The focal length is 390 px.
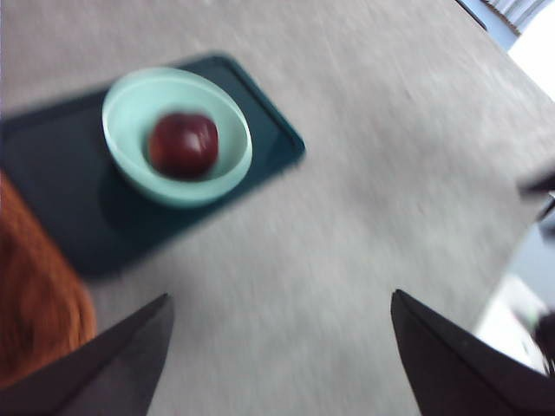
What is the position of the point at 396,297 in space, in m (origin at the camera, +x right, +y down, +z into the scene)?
(0.033, 0.027, 0.117)

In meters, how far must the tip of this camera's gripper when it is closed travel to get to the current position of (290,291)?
0.247

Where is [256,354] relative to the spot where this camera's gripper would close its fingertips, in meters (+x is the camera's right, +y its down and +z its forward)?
(-0.024, 0.092, 0.204)

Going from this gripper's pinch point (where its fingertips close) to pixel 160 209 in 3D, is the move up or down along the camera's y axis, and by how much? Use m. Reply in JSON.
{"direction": "up", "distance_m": 0.029}

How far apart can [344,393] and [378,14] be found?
1.962 ft

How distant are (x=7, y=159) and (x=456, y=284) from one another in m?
0.458

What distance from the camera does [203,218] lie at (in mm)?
364

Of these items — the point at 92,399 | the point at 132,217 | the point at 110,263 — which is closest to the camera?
the point at 92,399

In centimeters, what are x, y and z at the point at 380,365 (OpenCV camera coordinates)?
(8.9, 14.6, 36.7)

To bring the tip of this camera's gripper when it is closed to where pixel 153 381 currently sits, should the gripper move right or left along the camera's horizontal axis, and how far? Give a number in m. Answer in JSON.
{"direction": "left", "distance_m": 0.036}

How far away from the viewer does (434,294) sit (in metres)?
0.432

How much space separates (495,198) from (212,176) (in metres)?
0.411

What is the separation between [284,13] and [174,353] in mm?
476

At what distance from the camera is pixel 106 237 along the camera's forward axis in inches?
12.65

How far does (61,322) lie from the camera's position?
0.238m

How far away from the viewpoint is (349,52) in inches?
22.95

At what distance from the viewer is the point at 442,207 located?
504 millimetres

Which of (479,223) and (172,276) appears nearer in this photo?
(172,276)

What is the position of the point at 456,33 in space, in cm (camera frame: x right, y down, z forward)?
(32.7, -33.3, 75.2)

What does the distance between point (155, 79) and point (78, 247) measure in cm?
15.9

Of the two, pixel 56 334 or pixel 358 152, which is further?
pixel 358 152

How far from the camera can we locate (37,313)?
0.254 meters

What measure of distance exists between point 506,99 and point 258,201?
1.812 ft

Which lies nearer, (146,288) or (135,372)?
(135,372)

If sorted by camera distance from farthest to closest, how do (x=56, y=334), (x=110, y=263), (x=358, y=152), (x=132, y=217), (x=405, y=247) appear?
(x=358, y=152)
(x=405, y=247)
(x=132, y=217)
(x=110, y=263)
(x=56, y=334)

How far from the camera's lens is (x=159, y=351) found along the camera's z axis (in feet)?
0.360

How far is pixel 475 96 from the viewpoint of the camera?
0.667 m
